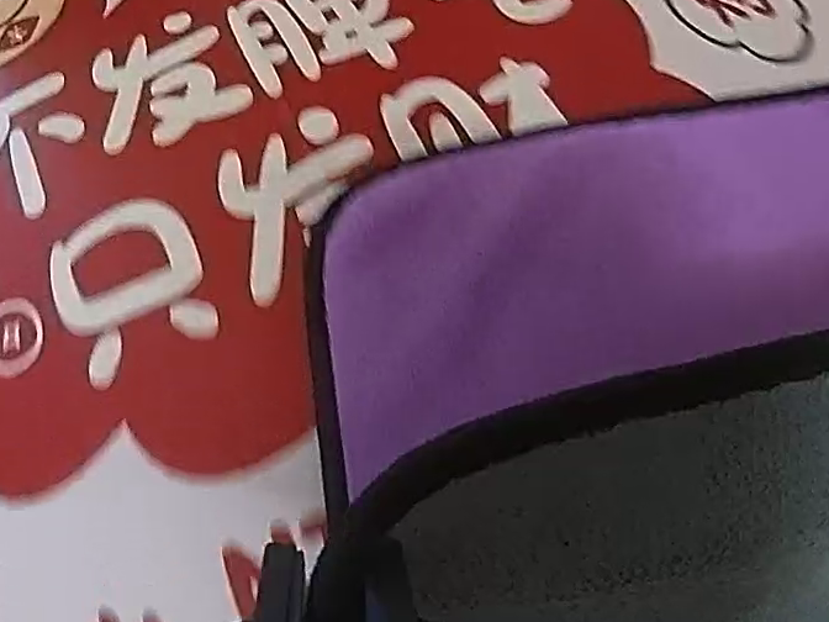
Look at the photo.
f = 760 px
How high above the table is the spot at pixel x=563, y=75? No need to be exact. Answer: 0 cm.
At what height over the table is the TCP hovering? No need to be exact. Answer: 10 cm.
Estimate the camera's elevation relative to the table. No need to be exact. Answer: 23 cm.
